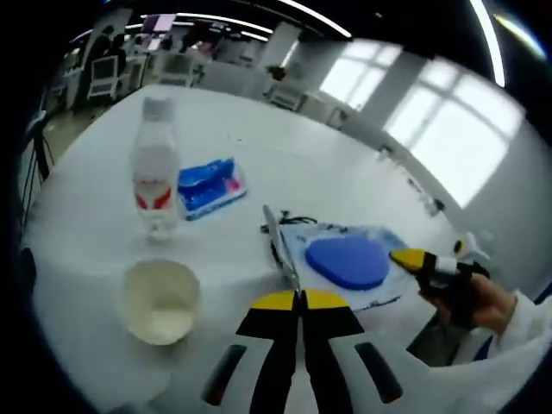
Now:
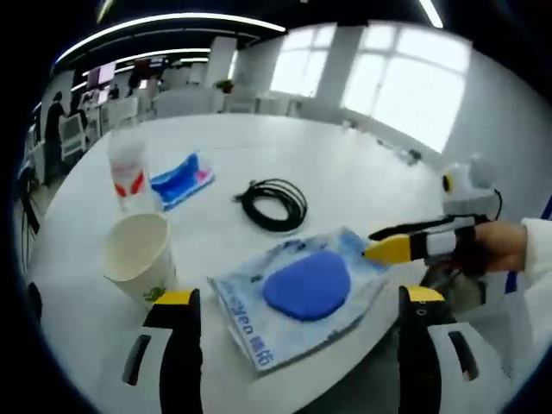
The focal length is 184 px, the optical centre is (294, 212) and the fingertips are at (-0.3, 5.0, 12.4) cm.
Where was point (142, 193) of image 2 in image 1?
[166, 209]
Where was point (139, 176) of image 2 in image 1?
[165, 193]
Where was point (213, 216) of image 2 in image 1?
[240, 242]
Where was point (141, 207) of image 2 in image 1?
[162, 221]
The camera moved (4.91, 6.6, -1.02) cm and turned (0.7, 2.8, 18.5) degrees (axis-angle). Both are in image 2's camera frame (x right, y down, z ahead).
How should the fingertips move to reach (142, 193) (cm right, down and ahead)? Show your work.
Same point in image 1: (166, 209)
Lens distortion: too large to triangulate
Depth ≈ 17.0 cm
Right of the camera ≈ -18.9 cm
Down from the camera ≈ -2.3 cm
From the fingertips = (right, down, depth) - fingertips = (-18.9, -2.3, 17.0) - (-0.3, 5.0, 12.4) = (-18.6, -7.3, 4.6) cm
Between the fingers? no
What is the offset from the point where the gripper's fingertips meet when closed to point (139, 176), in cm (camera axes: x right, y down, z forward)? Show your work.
Same point in image 1: (165, 193)
Lens distortion: too large to triangulate
Depth ≈ 15.6 cm
Right of the camera ≈ -18.4 cm
Down from the camera ≈ -4.3 cm
From the fingertips = (right, down, depth) - fingertips = (-18.4, -4.3, 15.6) - (-0.3, 5.0, 12.4) = (-18.1, -9.3, 3.2) cm
Between the fingers? no
